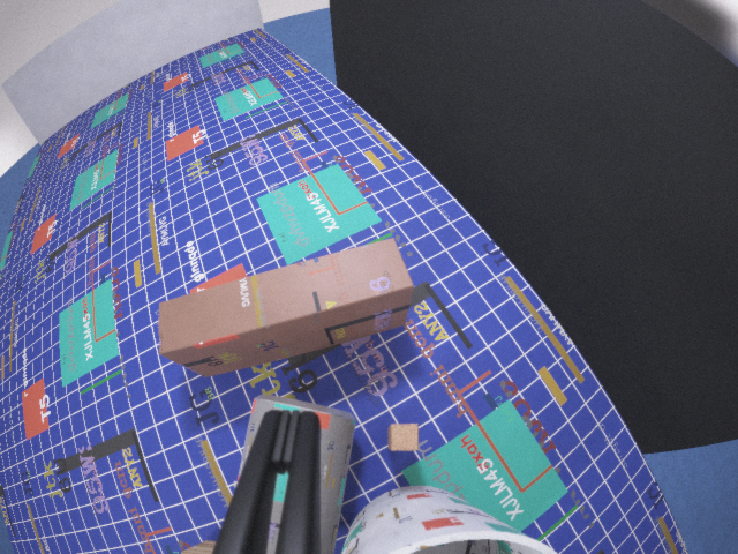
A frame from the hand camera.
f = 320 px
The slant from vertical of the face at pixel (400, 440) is 90°.
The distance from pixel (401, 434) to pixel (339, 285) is 10.5 cm.
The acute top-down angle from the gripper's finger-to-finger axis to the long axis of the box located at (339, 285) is 15°.
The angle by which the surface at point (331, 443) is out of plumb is 44°.
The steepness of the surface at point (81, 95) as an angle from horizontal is 90°.
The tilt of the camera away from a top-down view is 29°.
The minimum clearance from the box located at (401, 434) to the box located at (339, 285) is 8.1 cm.
